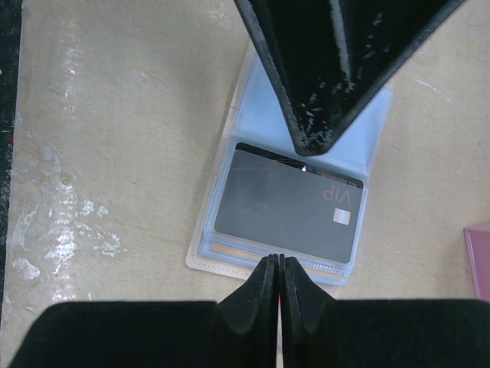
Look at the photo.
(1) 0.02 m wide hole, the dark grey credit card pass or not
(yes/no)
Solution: No.
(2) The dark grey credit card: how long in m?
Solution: 0.085 m.
